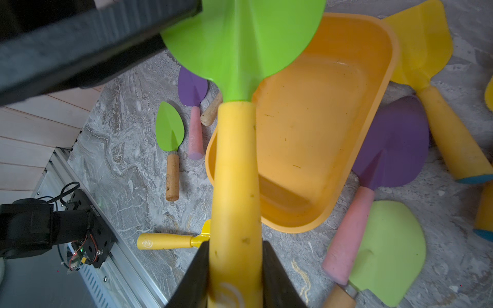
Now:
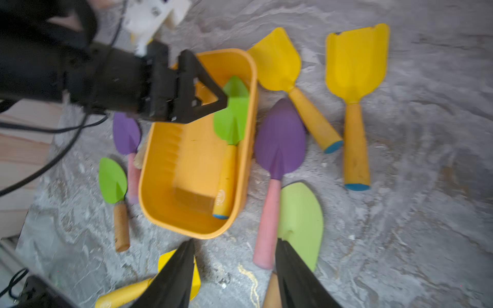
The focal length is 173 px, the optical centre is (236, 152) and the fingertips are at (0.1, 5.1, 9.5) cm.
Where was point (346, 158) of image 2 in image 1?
[486, 197]
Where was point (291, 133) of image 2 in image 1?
[409, 142]
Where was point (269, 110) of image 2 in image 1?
[383, 106]
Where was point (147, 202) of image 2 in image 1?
[211, 165]
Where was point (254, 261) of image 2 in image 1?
[324, 267]
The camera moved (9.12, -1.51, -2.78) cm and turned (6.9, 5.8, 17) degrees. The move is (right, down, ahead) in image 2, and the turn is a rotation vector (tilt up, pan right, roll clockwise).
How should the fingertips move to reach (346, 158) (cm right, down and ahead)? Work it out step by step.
Same point in image 1: (486, 197)
Lens distortion: small
Corrected for the turn = (486, 197) rotated by (-6.9, -5.8, -17) degrees = (446, 147)
Parallax in x = 446 - 346 = 100 px
Pixels from centre = 446 - 236 = 210 px
Depth = (focal length × move right - pixels from centre × move ahead) / parallax = (173 × 9.12 - 210 × (-2.78)) / 100 = (1577.76 - (-583.8)) / 100 = 2161.56 / 100 = 21.6 cm
Right of the camera = (x - centre x) × depth / focal length = (346 - 236) × 21.6 / 173 = 13.7 cm
Down from the camera = (y - centre y) × depth / focal length = (158 - 152) × 21.6 / 173 = 0.7 cm
From the fingertips = (right, down, depth) - fingertips = (13.7, 0.7, 21.6) - (0.1, 5.1, 9.5) = (13.6, -4.4, 12.1) cm
Between the fingers? no
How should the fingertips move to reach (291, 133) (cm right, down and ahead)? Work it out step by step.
Same point in image 1: (409, 142)
Lens distortion: small
Corrected for the turn = (409, 142) rotated by (-6.9, -5.8, -17) degrees = (369, 120)
Parallax in x = 369 - 291 = 78 px
Pixels from centre = 369 - 236 = 133 px
Depth = (focal length × move right - pixels from centre × move ahead) / parallax = (173 × 9.12 - 133 × (-2.78)) / 78 = (1577.76 - (-369.74)) / 78 = 1947.5 / 78 = 25.0 cm
Right of the camera ≈ 7.9 cm
Down from the camera ≈ -2.5 cm
From the fingertips = (right, down, depth) - fingertips = (7.9, -2.5, 25.0) - (0.1, 5.1, 9.5) = (7.8, -7.6, 15.5) cm
Between the fingers? no
